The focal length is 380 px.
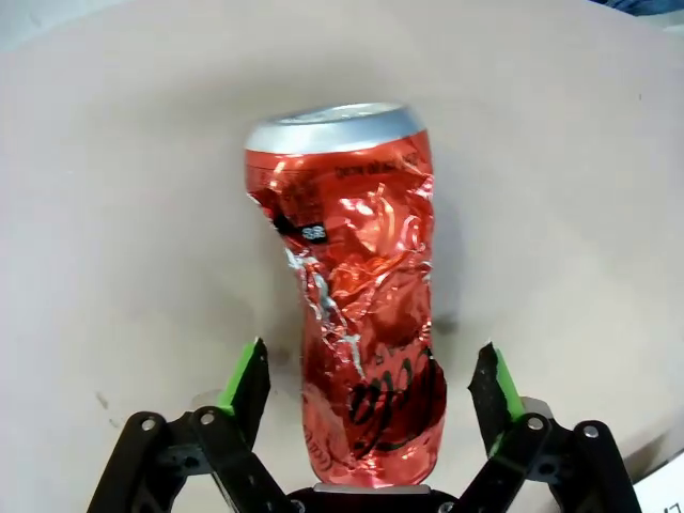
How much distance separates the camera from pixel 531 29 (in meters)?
0.114

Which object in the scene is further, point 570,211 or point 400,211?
point 570,211

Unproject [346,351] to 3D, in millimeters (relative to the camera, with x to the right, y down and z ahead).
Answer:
(-1, 21, 109)

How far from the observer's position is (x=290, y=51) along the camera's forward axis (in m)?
0.111

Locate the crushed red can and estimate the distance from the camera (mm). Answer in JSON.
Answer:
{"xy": [358, 310], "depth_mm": 105}

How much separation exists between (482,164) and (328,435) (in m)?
0.106

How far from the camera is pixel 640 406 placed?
16.8cm

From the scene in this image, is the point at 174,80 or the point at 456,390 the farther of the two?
the point at 456,390

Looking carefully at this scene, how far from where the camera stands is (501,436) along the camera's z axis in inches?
4.16

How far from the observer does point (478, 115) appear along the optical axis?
122 millimetres

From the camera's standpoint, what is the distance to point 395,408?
0.115 meters

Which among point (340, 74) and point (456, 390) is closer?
point (340, 74)

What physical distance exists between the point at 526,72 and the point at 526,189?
0.147 ft

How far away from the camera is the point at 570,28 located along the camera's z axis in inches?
4.53

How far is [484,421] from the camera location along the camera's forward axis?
12.5 cm

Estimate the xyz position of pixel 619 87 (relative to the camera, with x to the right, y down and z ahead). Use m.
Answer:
(0.117, -0.082, 0.124)

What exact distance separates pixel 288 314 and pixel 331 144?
0.066m

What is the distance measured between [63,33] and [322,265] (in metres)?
0.135
